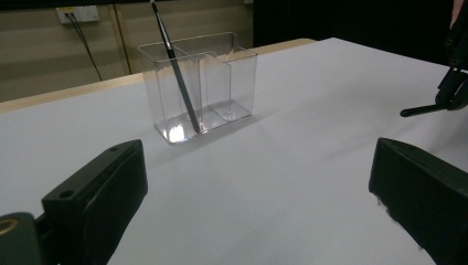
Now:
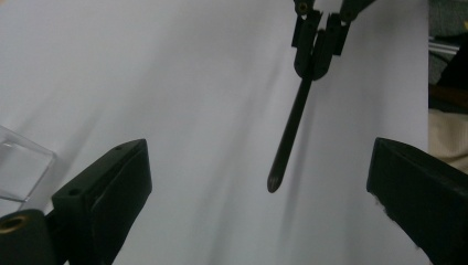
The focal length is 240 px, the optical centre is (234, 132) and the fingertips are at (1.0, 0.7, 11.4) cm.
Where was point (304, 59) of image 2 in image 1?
[444, 93]
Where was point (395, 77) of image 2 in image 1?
out of view
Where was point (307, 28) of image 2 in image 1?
[454, 74]
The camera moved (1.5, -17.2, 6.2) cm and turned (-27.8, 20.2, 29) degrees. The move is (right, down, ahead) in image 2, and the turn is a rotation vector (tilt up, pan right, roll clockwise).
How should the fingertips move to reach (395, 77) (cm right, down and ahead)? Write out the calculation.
Match in image 1: out of view, so can't triangulate
Depth by eye ≈ 23.4 cm
Right of the camera ≈ 15.9 cm
Down from the camera ≈ -5.4 cm
Offset = (right, down, depth) − fingertips = (15.9, -5.4, 23.4) − (1.0, 0.7, 11.4) = (14.9, -6.1, 12.0) cm
Between the fingers? no
